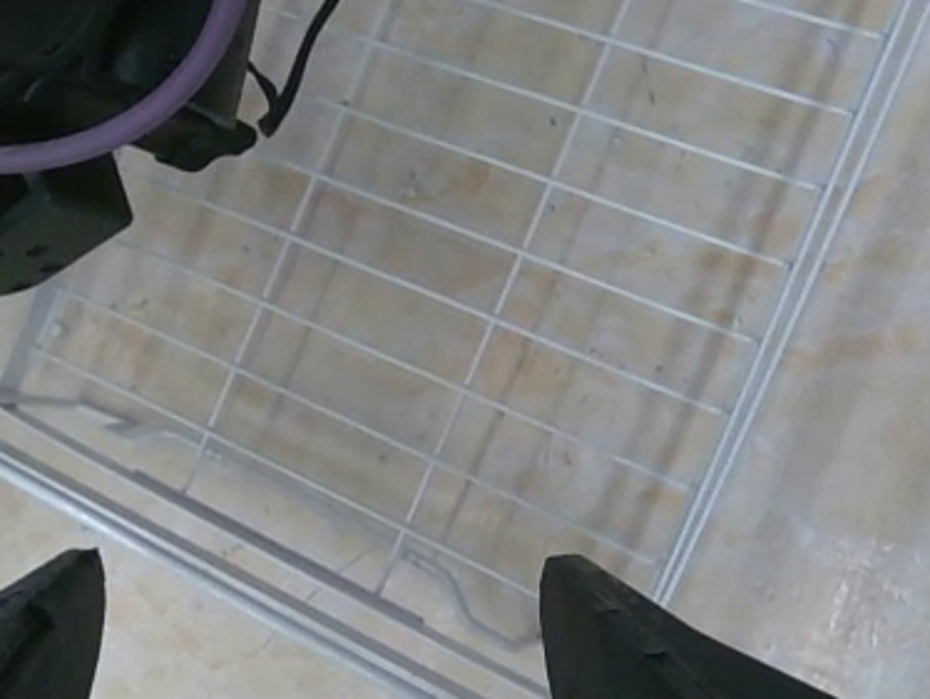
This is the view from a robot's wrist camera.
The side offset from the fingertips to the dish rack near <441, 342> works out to 4 centimetres to the right.
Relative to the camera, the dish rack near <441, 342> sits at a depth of 39 centimetres.
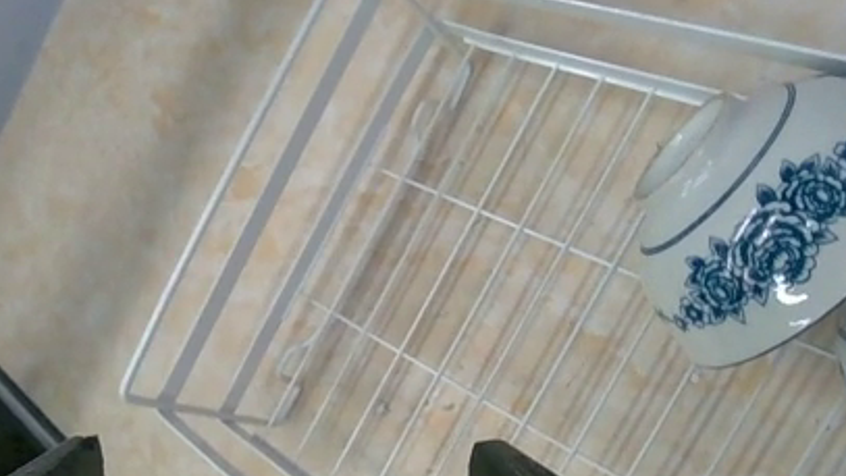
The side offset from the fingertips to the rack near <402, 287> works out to 6 centimetres to the right.
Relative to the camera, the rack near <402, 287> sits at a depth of 49 centimetres.
